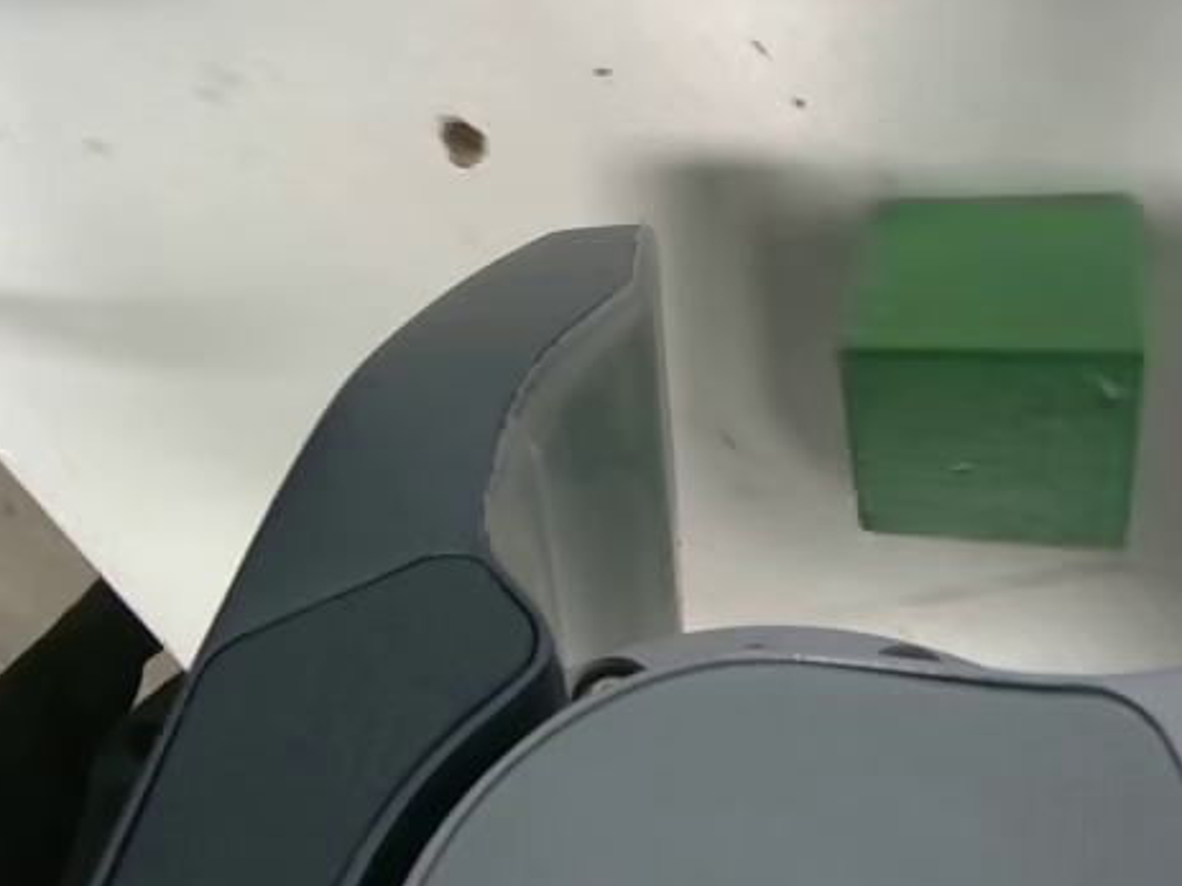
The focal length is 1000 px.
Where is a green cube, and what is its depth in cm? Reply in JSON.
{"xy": [991, 340], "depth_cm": 13.5}
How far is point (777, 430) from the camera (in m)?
0.211
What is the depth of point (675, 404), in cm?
21.6
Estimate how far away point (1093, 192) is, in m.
0.156
